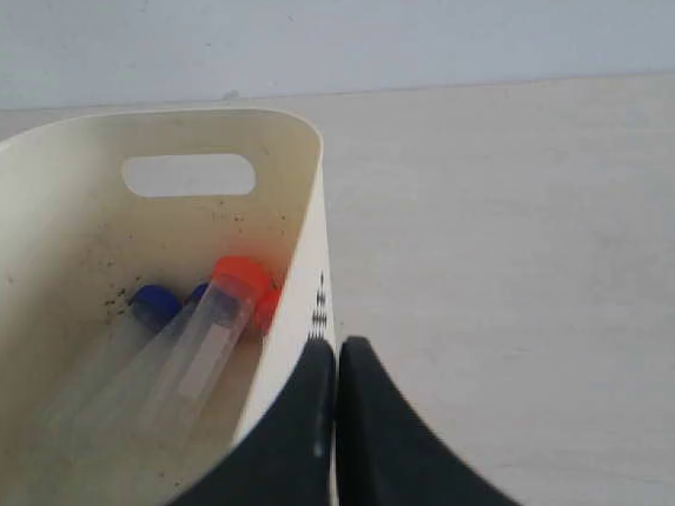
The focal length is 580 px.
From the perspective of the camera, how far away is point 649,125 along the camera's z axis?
52.2 centimetres

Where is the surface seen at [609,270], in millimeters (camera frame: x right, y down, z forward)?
(178, 11, 382)

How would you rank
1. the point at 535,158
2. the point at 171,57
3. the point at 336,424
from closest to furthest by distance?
the point at 336,424
the point at 535,158
the point at 171,57

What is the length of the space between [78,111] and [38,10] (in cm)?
11.8

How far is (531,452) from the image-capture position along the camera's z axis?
0.29m

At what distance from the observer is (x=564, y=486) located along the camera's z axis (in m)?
0.28

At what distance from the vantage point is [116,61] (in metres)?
0.67

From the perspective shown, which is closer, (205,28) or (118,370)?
(118,370)

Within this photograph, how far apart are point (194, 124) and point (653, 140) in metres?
0.40

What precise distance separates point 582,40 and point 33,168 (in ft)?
1.74

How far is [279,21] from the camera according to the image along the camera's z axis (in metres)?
0.61

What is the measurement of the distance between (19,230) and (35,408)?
0.343 feet

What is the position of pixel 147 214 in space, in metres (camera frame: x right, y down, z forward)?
(-0.112, -0.023, 0.344)

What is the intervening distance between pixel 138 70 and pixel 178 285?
15.49 inches

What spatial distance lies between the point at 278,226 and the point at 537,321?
0.548 ft

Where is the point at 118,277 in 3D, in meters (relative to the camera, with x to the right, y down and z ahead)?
(-0.138, 0.015, 0.370)

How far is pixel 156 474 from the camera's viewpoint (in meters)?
0.30

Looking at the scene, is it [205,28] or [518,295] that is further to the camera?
[205,28]

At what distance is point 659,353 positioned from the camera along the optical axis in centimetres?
32.7

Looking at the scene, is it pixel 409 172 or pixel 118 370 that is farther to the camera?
pixel 409 172

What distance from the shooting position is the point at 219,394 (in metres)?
0.34

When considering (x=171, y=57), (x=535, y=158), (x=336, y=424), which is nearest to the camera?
(x=336, y=424)

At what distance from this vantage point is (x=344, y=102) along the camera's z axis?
63.7cm
